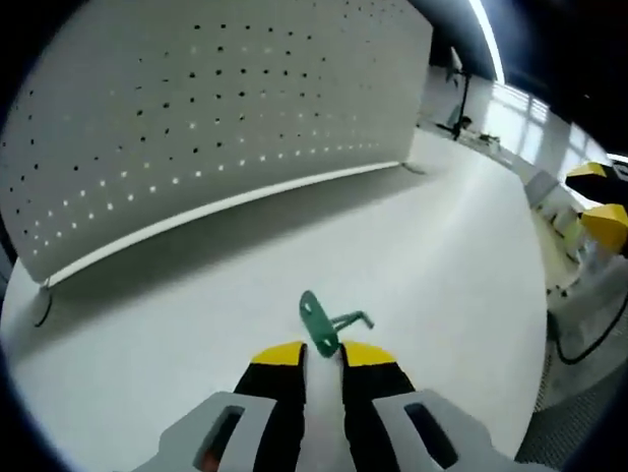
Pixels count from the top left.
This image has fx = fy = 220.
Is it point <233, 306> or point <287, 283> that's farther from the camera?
Point <287, 283>.
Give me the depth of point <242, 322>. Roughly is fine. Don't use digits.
Thirteen centimetres.
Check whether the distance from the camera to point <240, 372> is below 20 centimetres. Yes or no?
Yes.
